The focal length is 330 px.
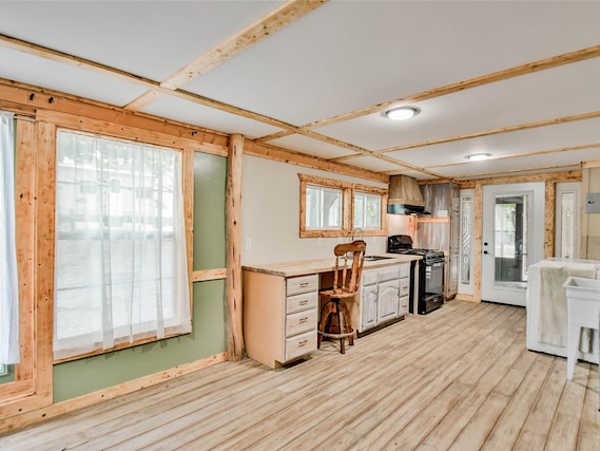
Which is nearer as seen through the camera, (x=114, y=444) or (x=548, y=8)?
(x=548, y=8)

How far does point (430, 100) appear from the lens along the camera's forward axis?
7.99 feet

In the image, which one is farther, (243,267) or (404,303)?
(404,303)

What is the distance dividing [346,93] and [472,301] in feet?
17.5

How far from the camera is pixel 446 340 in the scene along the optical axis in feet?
13.1

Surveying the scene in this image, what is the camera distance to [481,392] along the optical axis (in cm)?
274

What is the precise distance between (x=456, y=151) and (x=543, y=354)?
98.8 inches

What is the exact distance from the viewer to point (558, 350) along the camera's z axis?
352cm

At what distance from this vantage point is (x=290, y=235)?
13.7 feet

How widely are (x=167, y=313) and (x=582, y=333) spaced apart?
4.14 metres

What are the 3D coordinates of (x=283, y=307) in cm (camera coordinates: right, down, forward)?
(-16, 79, 319)

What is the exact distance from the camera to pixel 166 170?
119 inches

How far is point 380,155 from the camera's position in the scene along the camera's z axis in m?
4.30

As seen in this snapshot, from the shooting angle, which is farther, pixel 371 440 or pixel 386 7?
pixel 371 440

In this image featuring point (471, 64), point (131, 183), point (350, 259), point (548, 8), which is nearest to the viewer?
point (548, 8)

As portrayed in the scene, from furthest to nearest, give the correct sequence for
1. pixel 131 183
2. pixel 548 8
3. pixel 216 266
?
pixel 216 266 → pixel 131 183 → pixel 548 8

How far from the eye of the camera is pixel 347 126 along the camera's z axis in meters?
3.14

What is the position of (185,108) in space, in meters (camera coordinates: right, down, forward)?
(-0.95, -0.97, 2.77)

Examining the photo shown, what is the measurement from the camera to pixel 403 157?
4.46 metres

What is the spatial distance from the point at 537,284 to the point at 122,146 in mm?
4451

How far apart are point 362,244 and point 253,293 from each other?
1.28 m

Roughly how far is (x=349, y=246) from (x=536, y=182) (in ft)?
13.6

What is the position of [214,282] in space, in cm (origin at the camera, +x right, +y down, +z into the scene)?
(-87, 58, 342)
